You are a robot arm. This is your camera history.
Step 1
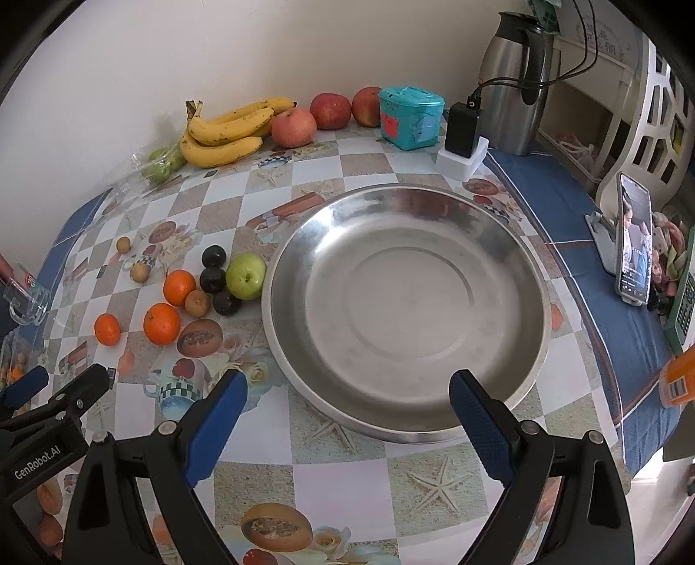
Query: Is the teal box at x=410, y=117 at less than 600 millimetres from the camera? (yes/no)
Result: Yes.
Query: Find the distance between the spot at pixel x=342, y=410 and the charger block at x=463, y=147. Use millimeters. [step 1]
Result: 322 millimetres.
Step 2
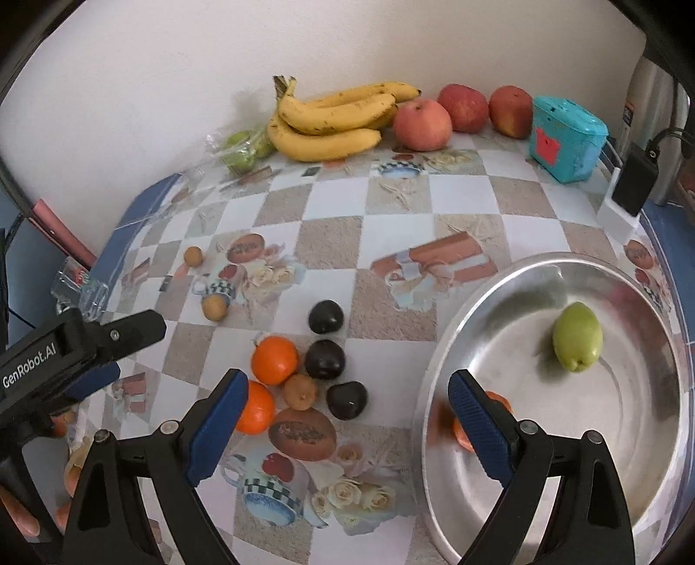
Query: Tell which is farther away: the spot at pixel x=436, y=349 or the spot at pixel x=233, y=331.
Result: The spot at pixel x=233, y=331.
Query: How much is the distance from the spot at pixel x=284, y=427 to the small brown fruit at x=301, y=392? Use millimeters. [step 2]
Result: 38 millimetres.
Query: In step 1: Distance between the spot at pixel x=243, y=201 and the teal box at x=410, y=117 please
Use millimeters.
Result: 251 millimetres.
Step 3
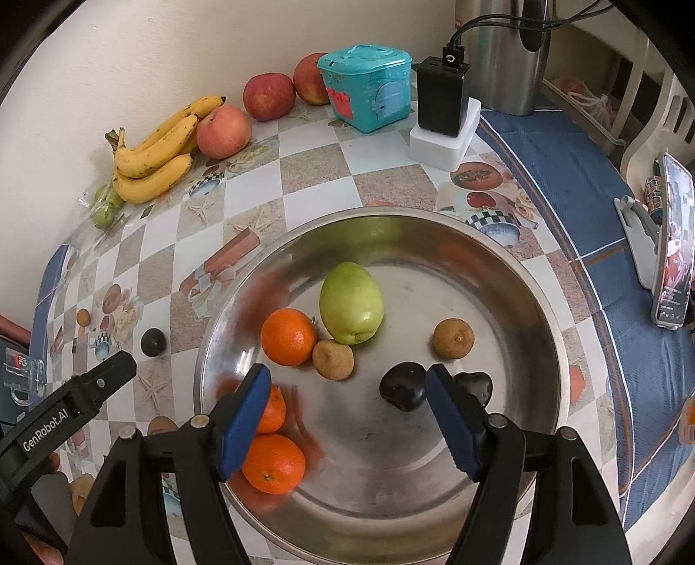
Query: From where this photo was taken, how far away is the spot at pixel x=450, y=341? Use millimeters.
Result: 142 millimetres.
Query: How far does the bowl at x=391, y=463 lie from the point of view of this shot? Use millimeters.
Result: 142 millimetres.
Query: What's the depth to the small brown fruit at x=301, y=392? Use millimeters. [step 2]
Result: 164 millimetres.
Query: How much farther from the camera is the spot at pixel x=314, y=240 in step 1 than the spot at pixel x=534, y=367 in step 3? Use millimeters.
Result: 110 millimetres.
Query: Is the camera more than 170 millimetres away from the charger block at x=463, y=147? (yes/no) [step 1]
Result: Yes.
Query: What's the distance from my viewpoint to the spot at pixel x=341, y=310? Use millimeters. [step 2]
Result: 195 millimetres.
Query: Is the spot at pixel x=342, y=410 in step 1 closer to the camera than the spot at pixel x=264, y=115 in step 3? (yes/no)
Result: Yes.
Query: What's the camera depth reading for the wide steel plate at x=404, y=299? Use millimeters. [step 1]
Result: 220 millimetres.
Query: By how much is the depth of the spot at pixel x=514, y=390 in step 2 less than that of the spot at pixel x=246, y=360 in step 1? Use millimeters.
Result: 59 millimetres.
